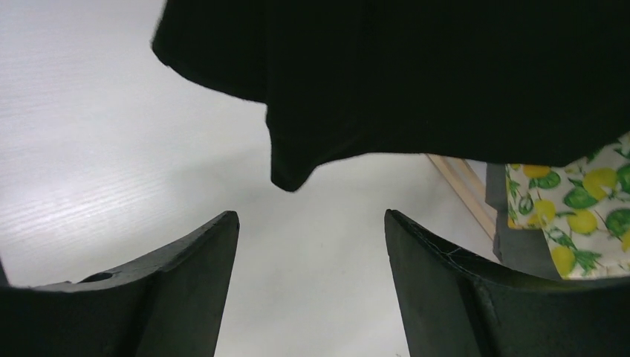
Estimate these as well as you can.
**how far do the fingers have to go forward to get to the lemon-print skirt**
Approximately 2.8 inches.

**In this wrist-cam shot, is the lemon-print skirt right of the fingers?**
Yep.

